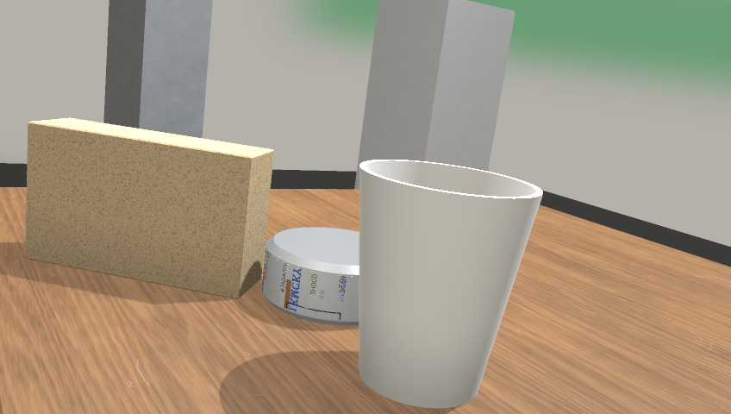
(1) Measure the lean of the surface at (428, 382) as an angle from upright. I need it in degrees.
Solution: 7°
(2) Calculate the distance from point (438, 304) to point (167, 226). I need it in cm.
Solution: 18 centimetres
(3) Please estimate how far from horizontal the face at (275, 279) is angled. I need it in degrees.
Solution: 90°
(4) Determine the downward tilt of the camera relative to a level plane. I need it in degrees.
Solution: 12°
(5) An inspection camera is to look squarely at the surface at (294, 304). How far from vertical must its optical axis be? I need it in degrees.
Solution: 90°
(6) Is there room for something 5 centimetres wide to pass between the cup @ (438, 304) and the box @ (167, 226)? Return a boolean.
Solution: true
